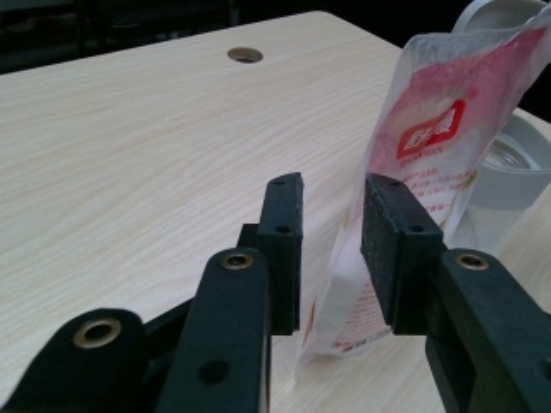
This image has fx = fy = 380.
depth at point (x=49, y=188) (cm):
32
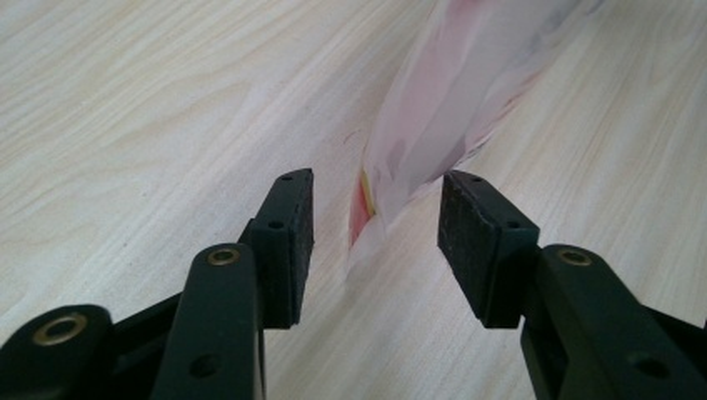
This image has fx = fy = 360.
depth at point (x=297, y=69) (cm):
19
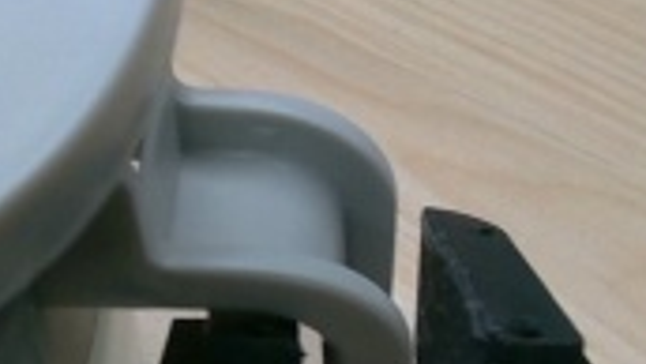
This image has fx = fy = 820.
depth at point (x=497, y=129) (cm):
22
